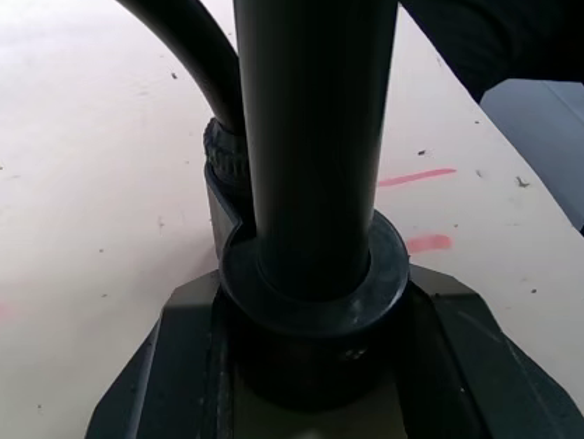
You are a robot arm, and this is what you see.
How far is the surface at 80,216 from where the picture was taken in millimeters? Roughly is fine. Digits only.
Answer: 123
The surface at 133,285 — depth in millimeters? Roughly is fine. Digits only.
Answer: 110
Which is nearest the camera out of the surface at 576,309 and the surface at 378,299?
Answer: surface at 378,299
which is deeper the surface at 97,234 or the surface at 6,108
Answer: surface at 6,108
